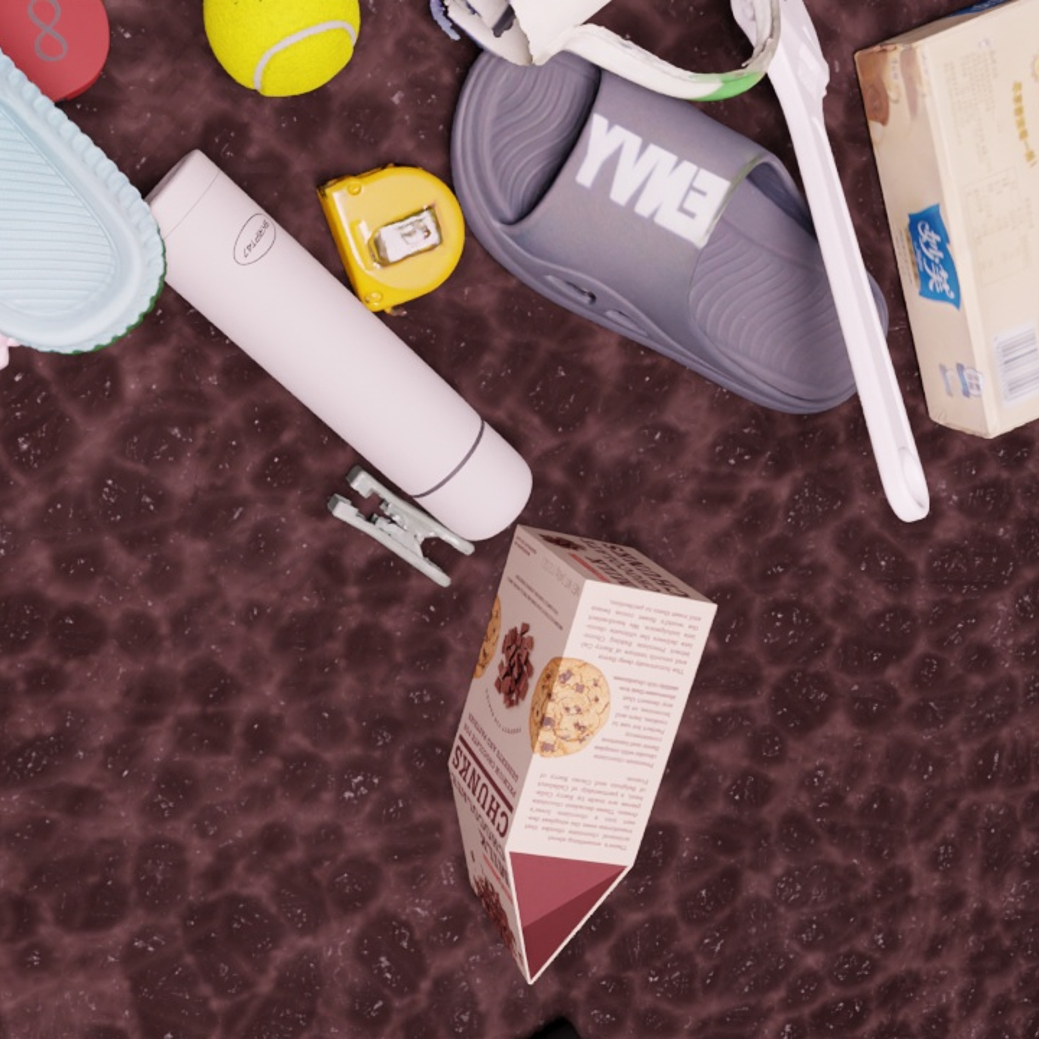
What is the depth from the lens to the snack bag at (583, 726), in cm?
67.5
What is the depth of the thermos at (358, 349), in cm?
61.3
